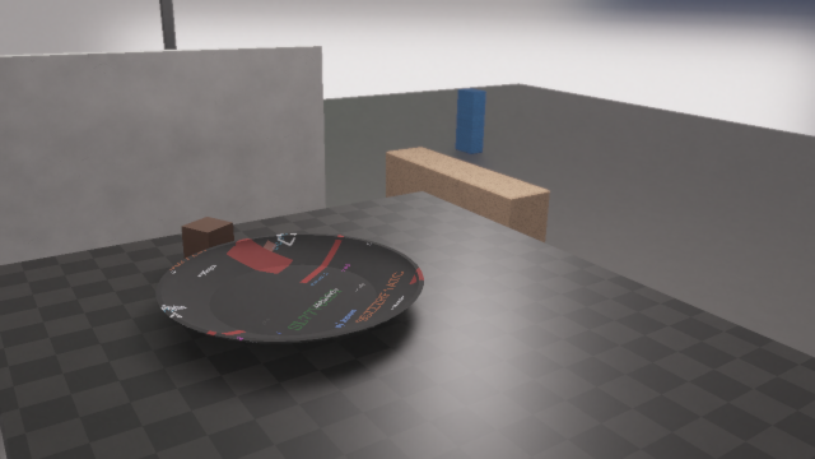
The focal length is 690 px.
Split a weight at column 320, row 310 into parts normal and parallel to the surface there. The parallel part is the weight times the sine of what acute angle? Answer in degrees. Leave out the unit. 0
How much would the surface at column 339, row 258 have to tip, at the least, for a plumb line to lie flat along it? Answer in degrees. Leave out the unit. 69
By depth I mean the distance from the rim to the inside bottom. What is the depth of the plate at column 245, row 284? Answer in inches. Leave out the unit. 0.7
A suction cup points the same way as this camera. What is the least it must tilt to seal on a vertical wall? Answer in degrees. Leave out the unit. 20
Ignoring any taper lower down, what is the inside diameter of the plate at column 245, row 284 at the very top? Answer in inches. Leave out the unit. 8.3
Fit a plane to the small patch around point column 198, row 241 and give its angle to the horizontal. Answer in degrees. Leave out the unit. 90
